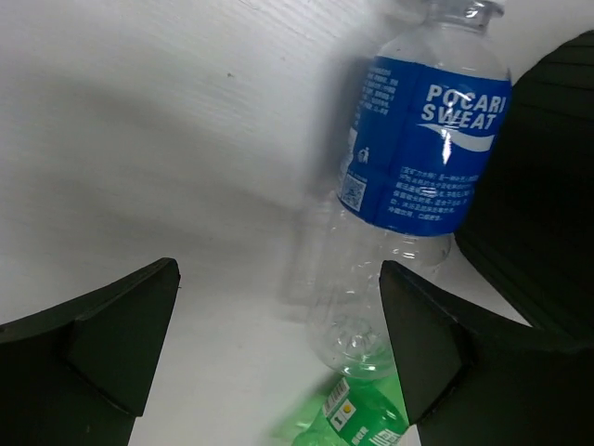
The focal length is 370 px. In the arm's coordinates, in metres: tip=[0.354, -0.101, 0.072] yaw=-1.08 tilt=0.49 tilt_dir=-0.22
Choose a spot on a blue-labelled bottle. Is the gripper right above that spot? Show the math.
Blue-labelled bottle: at (433, 104)
Going straight down, the gripper lands at: (245, 206)
Offset right in the picture ≈ 0.062 m
Offset up in the picture ≈ 0.061 m
Picture right, in the arm's axes = (cos(yaw), sin(yaw)) = (cos(-1.08), sin(-1.08)) = (0.471, -0.882)
Picture up, in the arm's axes = (-sin(yaw), cos(yaw)) = (0.882, 0.471)
Move = offset right × picture right + offset up × picture up = 0.062 × (0.471, -0.882) + 0.061 × (0.882, 0.471) = (0.083, -0.026) m
New position = tip + move = (0.354, -0.101) + (0.083, -0.026) = (0.437, -0.127) m
Length of the move = √(0.083² + (-0.026)²) = 0.087 m
Lined up (within 0.02 m)? 0.087 ≥ 0.02, so no
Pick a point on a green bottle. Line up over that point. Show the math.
Green bottle: at (364, 413)
Going straight down, the gripper lands at: (245, 206)
Offset right in the picture ≈ 0.072 m
Offset up in the picture ≈ -0.168 m
Picture right, in the arm's axes = (cos(yaw), sin(yaw)) = (cos(-1.08), sin(-1.08)) = (0.471, -0.882)
Picture up, in the arm's axes = (-sin(yaw), cos(yaw)) = (0.882, 0.471)
Move = offset right × picture right + offset up × picture up = 0.072 × (0.471, -0.882) + (-0.168) × (0.882, 0.471) = (-0.114, -0.143) m
New position = tip + move = (0.354, -0.101) + (-0.114, -0.143) = (0.240, -0.244) m
Length of the move = √((-0.114)² + (-0.143)²) = 0.183 m
Lined up before the move (within 0.02 m)? 0.183 ≥ 0.02, so no
